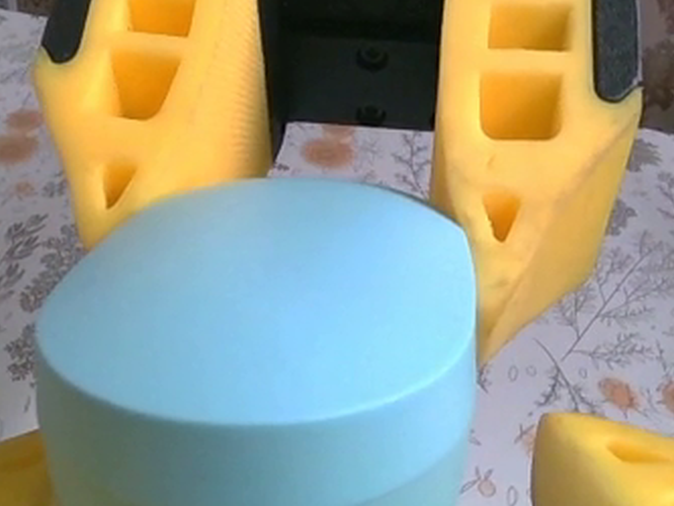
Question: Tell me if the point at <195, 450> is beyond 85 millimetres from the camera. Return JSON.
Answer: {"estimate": false}

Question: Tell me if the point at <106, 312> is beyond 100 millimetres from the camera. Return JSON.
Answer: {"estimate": false}

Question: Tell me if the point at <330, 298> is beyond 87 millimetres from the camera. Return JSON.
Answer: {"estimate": false}

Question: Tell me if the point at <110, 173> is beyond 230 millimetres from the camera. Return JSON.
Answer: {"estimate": false}

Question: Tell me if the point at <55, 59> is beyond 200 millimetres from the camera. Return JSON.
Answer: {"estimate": false}

